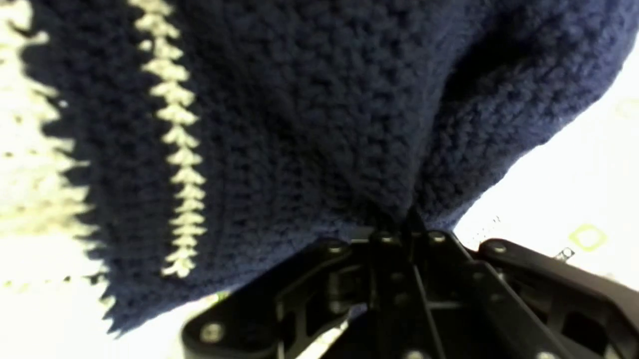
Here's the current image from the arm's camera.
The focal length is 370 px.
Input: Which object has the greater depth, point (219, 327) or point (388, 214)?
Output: Point (388, 214).
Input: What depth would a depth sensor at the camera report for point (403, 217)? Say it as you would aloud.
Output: Six inches.
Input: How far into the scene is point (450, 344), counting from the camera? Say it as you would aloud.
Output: Three inches.
